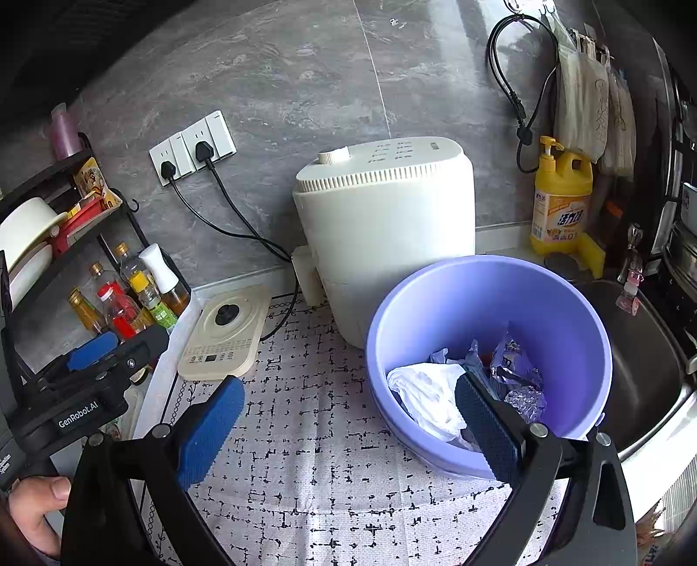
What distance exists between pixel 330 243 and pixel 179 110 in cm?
40.0

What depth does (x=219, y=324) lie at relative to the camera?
1.585ft

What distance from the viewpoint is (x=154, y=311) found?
17.86 inches

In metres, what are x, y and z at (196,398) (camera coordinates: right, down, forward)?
(-0.265, 0.174, 0.389)

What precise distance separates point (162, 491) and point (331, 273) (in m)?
0.274

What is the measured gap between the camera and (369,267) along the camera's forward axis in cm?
27.4

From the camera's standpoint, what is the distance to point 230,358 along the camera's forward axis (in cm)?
40.8

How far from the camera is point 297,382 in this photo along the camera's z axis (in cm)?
37.8

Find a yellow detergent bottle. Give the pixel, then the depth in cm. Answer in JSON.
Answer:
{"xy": [562, 199], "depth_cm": 35.1}

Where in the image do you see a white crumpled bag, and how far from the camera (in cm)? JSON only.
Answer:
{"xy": [427, 396], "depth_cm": 17.0}

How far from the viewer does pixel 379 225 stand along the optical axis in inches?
9.43

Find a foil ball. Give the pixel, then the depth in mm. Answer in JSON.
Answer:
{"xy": [525, 398], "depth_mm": 182}

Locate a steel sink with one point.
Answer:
(640, 366)

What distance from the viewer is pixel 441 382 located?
0.173m

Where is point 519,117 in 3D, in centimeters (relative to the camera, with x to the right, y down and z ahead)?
(29.7, -31.4, 31.2)

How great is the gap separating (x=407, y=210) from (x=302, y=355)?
28.3 cm

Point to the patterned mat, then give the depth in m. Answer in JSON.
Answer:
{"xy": [331, 427], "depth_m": 0.312}

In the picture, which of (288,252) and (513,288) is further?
(288,252)

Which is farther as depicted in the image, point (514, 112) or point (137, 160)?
point (137, 160)

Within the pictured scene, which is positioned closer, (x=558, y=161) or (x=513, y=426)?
(x=513, y=426)

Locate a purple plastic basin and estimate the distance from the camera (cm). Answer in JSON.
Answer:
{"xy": [566, 313], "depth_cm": 17.9}

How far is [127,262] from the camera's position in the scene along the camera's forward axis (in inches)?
17.57

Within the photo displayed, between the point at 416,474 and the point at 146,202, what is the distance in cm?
66.9
